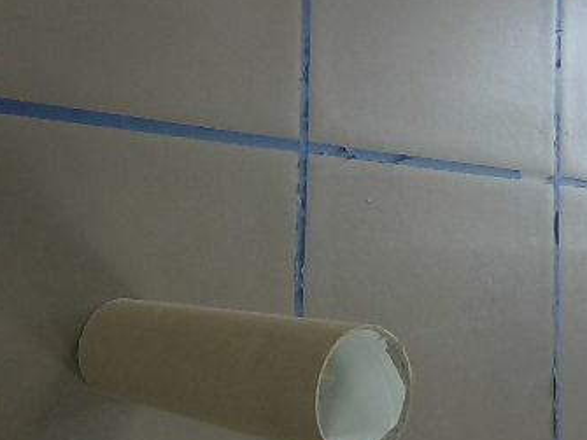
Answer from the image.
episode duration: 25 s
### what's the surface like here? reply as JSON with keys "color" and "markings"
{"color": "grayish brown", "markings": "blue lines"}

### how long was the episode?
25 s

### For this image, determine the depth of the surface at (127, 99). In mm, please. Reply in plain English.
584 millimeters, roughly.

### I want the one farther from the camera, the tube @ (230, 361) or the surface at (100, 85). Reply in plain English.
The surface at (100, 85) is more distant.

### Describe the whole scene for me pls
A tan cardboard-like tube lies on its side on a dull grayish-brown surface, with its open end facing right. Blue lines cross the surface in a rough grid, and some look worn or broken. The lighting is dim, with a brighter patch toward the upper right.

### depth from camera for the surface at (202, 395)
In mm, please. Reply in plain English.
Looks like 439 millimeters.

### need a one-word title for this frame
Tube

